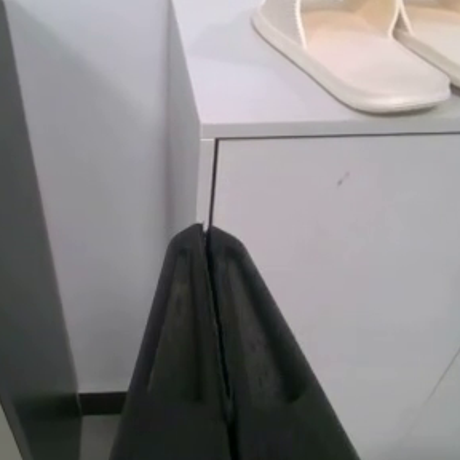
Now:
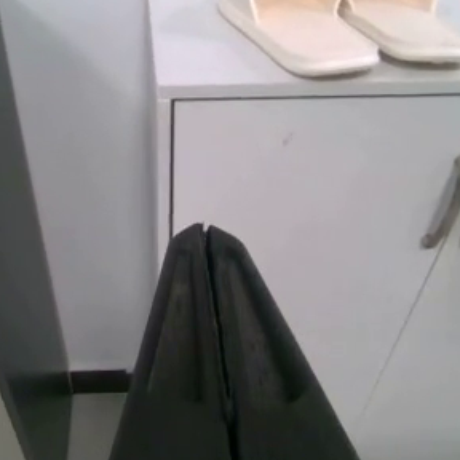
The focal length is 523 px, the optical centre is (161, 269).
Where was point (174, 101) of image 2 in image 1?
[219, 140]
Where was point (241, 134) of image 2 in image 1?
[291, 175]
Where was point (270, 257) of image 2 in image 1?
[311, 300]
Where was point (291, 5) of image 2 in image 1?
[339, 26]
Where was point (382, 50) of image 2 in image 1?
[452, 82]
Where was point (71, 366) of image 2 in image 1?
[80, 388]
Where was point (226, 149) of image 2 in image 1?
[272, 190]
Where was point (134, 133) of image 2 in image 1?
[152, 152]
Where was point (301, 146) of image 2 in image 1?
[355, 186]
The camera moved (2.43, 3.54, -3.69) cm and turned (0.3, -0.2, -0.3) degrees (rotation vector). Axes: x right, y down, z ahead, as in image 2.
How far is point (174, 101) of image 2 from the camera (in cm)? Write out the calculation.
Same point in image 1: (219, 140)
Lens distortion: small
With the camera's turn undone = (219, 140) rotated by (-0.3, 0.2, 0.3) degrees = (221, 143)
Parallax in x = 221 − 174 = 47 px
Pixels from centre = 221 − 161 = 60 px
Depth = (focal length × move right − pixels from centre × move ahead) / parallax = (523 × 2.43 − 60 × (-3.69)) / 47 = (1270.89 − (-221.4)) / 47 = 1492.29 / 47 = 31.8 cm
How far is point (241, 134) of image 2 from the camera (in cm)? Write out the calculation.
Same point in image 1: (291, 175)
Lens distortion: small
With the camera's turn undone = (291, 175) rotated by (-0.3, 0.2, 0.3) degrees = (293, 178)
Parallax in x = 293 − 241 = 52 px
Pixels from centre = 293 − 161 = 132 px
Depth = (focal length × move right − pixels from centre × move ahead) / parallax = (523 × 2.43 − 132 × (-3.69)) / 52 = (1270.89 − (-487.08)) / 52 = 1757.97 / 52 = 33.8 cm
